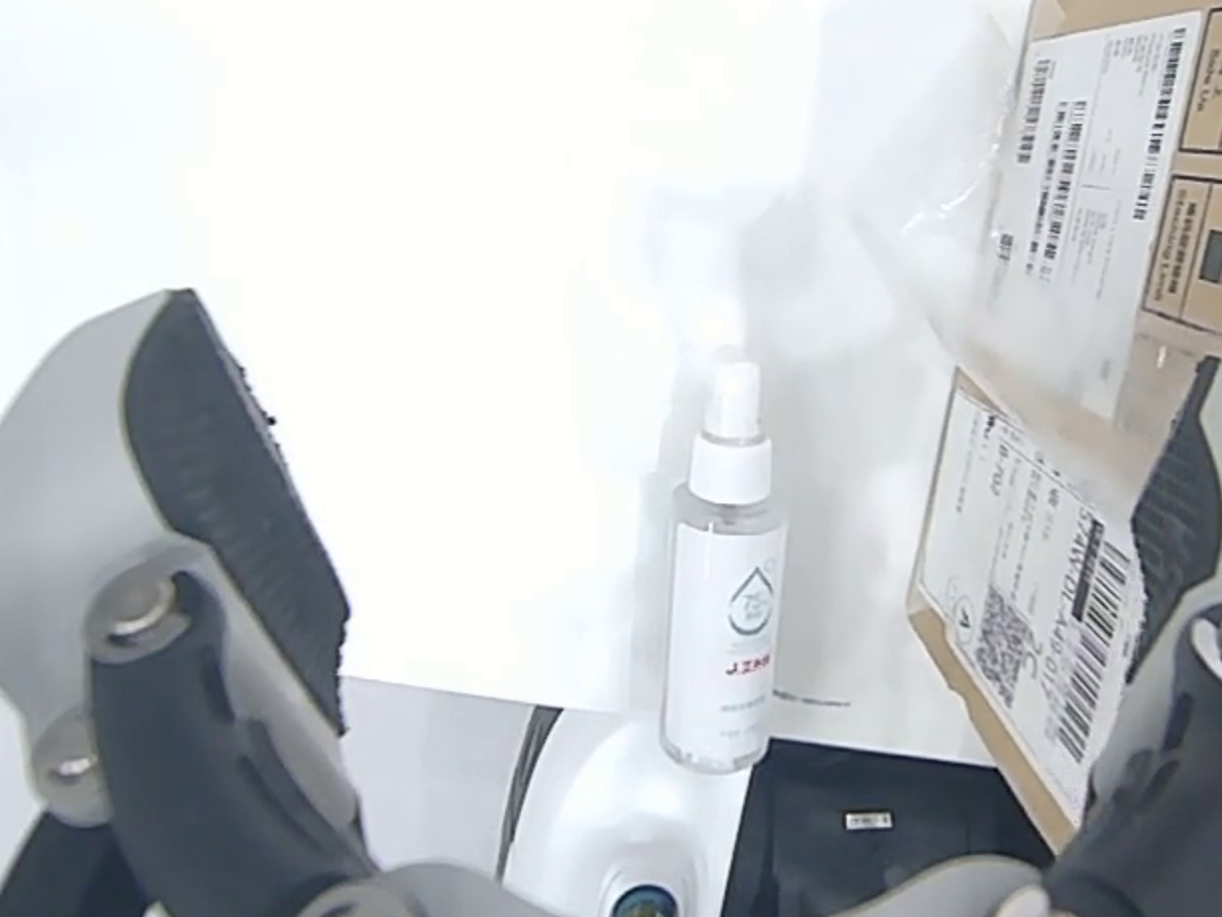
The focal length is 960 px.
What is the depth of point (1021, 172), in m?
0.316
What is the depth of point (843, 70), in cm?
31.3
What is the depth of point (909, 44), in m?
0.314
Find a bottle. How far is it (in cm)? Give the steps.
Position in the image: (715, 726)
Edge pixels: (713, 772), (741, 356)
Apparent span = √((741 - 713)² + (772 - 356)²) = 417 px
Real span ≈ 14.1 cm
Distance = focal length × real span / apparent span = 960 × 14.1 / 417 = 32.5 cm
